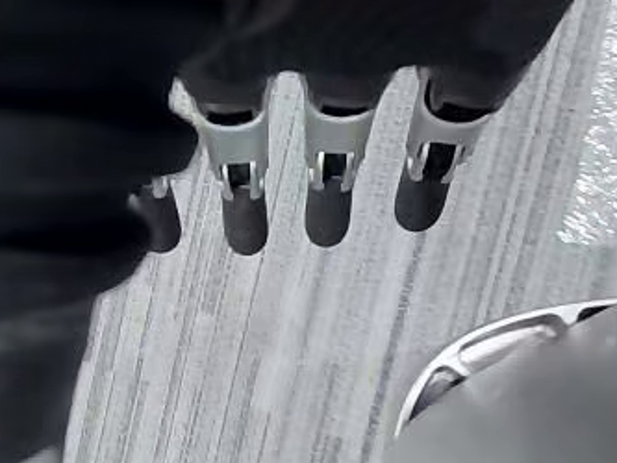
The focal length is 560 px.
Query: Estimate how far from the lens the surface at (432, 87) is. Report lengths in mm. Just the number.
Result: 124
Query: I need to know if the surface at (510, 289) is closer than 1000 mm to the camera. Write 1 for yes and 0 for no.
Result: 1
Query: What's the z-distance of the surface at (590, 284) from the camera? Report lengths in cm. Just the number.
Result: 56.9
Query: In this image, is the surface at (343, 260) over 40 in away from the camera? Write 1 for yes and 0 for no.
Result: 0
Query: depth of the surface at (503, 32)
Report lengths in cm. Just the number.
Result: 9.6
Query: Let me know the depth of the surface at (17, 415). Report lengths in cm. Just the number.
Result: 5.7
